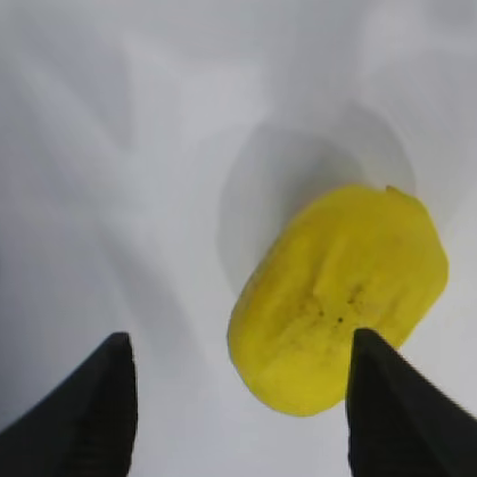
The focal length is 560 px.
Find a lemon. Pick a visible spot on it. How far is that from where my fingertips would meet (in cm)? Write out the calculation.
Where the fingertips would meet: at (237, 369), depth ≈ 12.1 cm
Lemon: at (358, 261), depth ≈ 14.0 cm
Forward = object depth - fingertip depth = 14.0 - 12.1 = 1.9 cm
Right of the fingertips ≈ 3.0 cm
Down from the fingertips ≈ -2.3 cm
Total distance = √(forward² + right² + down²) = √(1.9² + 3.0² + (-2.3)²) = 4.2 cm
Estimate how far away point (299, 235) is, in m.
0.146
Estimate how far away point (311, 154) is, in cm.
16.9
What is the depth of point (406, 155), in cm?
16.3
